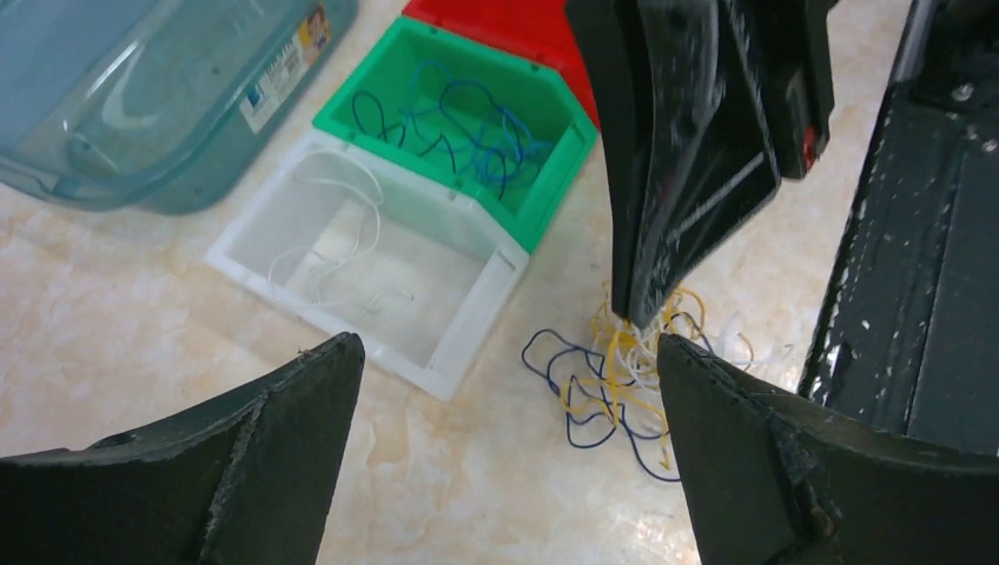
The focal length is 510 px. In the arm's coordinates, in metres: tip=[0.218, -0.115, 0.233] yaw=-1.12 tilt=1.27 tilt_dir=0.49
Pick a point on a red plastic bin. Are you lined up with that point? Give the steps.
Red plastic bin: at (522, 26)
Going straight down, the gripper lands at: (546, 434)
Error right in the picture: about -0.012 m
Error up in the picture: about 0.374 m
Picture right, in the arm's axes = (cos(yaw), sin(yaw)) = (cos(-1.12), sin(-1.12)) = (0.436, -0.900)
Picture up, in the arm's axes = (-sin(yaw), cos(yaw)) = (0.900, 0.436)
Move = error right * picture right + error up * picture up = -0.012 * (0.436, -0.900) + 0.374 * (0.900, 0.436) = (0.331, 0.174) m
Target = tip + move = (0.218, -0.115) + (0.331, 0.174) = (0.549, 0.059) m
Length of the move = sqrt(0.331^2 + 0.174^2) = 0.374 m
Lined up (within 0.02 m)? 0.374 >= 0.02, so no
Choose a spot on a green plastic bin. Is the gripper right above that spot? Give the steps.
Green plastic bin: at (508, 164)
Going straight down, the gripper lands at: (546, 434)
Error right in the picture: about -0.026 m
Error up in the picture: about 0.218 m
Picture right, in the arm's axes = (cos(yaw), sin(yaw)) = (cos(-1.12), sin(-1.12)) = (0.436, -0.900)
Picture up, in the arm's axes = (-sin(yaw), cos(yaw)) = (0.900, 0.436)
Move = error right * picture right + error up * picture up = -0.026 * (0.436, -0.900) + 0.218 * (0.900, 0.436) = (0.185, 0.118) m
Target = tip + move = (0.218, -0.115) + (0.185, 0.118) = (0.403, 0.003) m
Length of the move = sqrt(0.185^2 + 0.118^2) = 0.219 m
Lined up (within 0.02 m)? 0.219 >= 0.02, so no
